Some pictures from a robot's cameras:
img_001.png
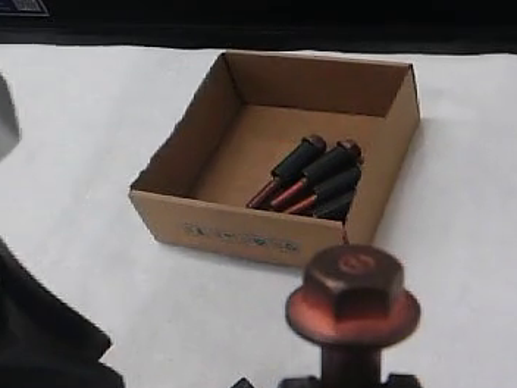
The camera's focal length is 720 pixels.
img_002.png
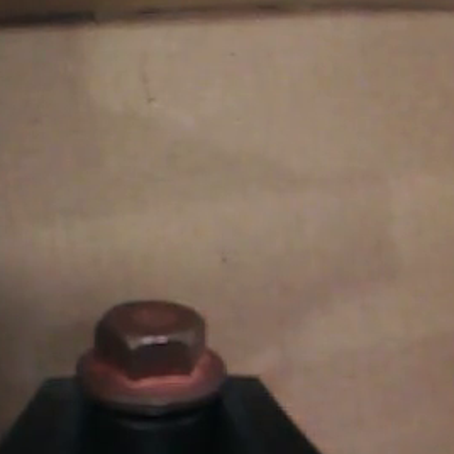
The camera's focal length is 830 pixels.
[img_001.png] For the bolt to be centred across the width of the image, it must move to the left.
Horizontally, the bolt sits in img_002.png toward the left.
